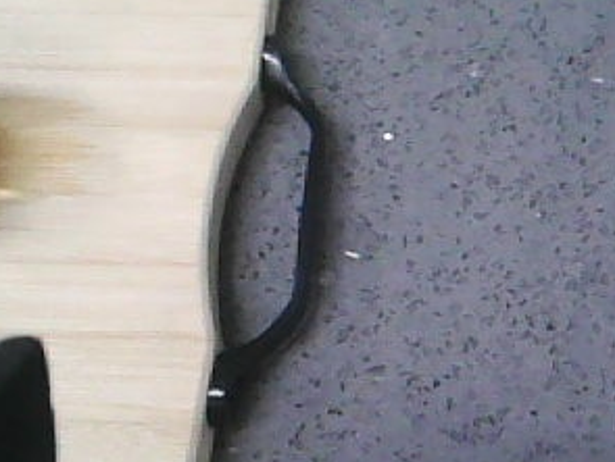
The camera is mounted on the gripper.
The depth at the point at (601,419) is 26 centimetres.
Taking depth into account, the point at (399,155) and the point at (601,419) are 9 centimetres apart.
The photo places the point at (119,265) at a depth of 27 centimetres.
